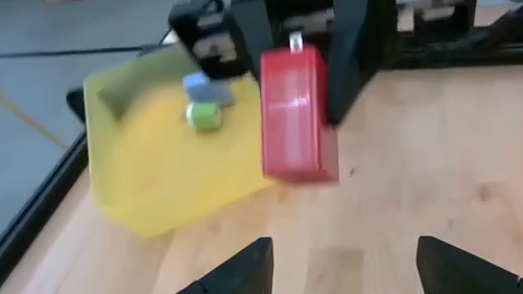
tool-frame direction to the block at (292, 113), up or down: up
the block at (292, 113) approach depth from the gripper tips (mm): 49
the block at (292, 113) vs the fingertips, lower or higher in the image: higher
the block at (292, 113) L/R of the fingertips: left
